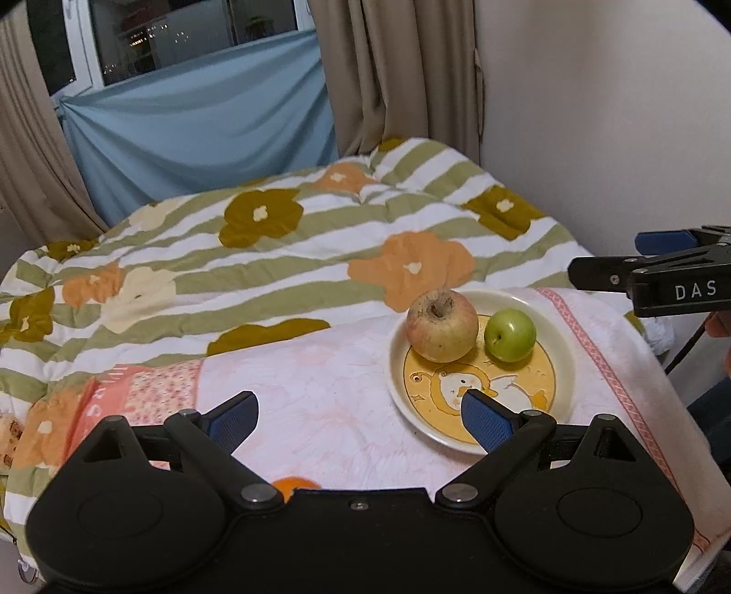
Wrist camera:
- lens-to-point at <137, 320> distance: 28.0in.
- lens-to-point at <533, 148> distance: 39.5in.
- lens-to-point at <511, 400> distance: 11.9in.
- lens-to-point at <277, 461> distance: 11.4in.
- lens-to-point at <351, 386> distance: 13.4in.
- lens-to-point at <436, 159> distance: 39.7in.
